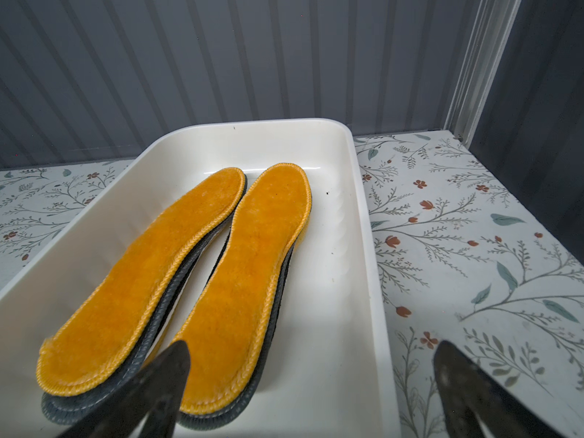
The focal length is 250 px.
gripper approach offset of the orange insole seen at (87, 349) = 1.8 in
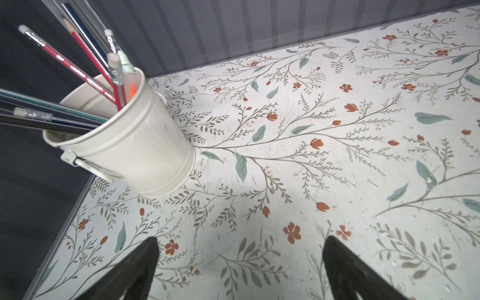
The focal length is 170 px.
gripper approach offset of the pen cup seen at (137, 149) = 3.2 in
